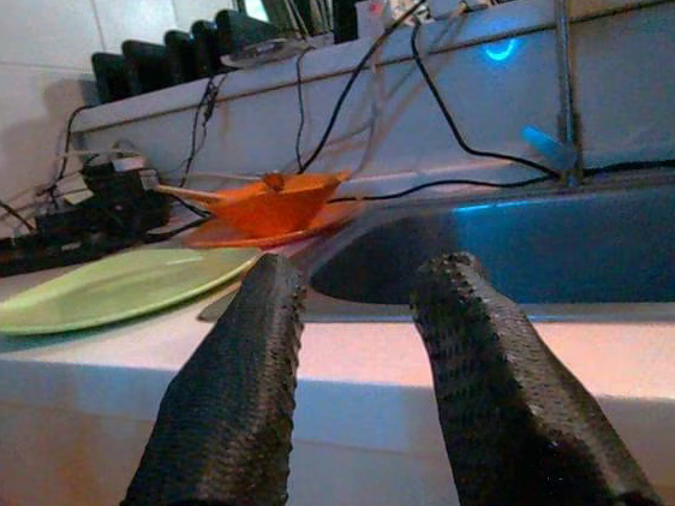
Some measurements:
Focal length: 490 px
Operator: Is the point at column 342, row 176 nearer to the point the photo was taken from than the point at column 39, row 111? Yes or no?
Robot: yes
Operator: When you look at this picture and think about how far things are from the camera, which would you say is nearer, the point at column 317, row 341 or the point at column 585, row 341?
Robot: The point at column 585, row 341 sits closer.
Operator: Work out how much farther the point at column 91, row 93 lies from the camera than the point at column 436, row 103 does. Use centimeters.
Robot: 32.5 cm farther.
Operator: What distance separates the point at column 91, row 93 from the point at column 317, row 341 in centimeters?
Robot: I'd say 95.5 cm.
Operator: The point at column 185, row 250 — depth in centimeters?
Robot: 54.4 cm or so.
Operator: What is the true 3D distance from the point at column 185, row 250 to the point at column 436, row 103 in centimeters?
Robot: 39.2 cm
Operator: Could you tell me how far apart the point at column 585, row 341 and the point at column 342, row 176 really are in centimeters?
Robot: I'd say 39.3 cm.
